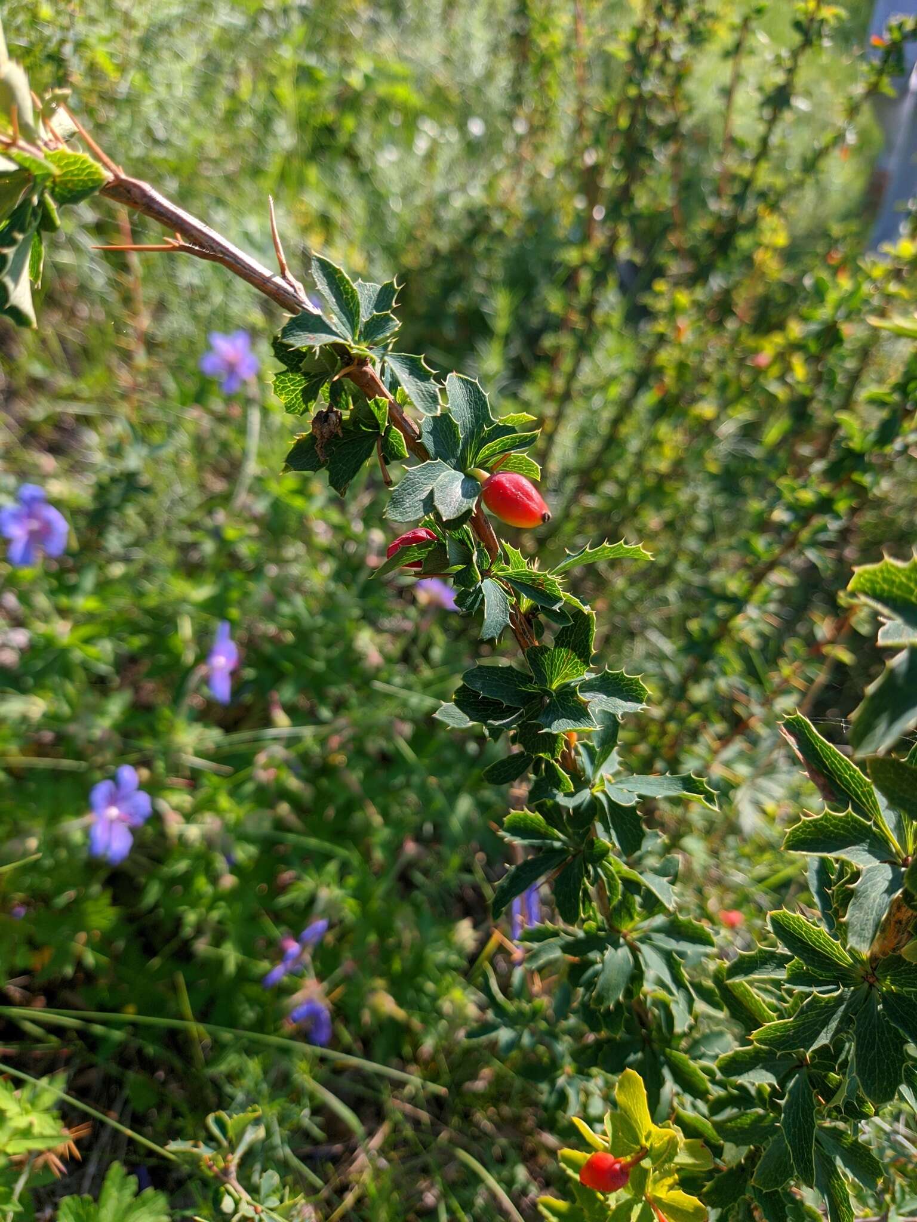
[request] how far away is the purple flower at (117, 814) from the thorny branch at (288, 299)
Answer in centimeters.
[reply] 25.4
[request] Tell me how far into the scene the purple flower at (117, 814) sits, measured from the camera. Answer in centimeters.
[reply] 37.4
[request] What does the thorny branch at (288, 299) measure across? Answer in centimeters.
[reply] 0.5
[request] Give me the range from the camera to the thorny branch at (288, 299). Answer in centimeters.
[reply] 18.0
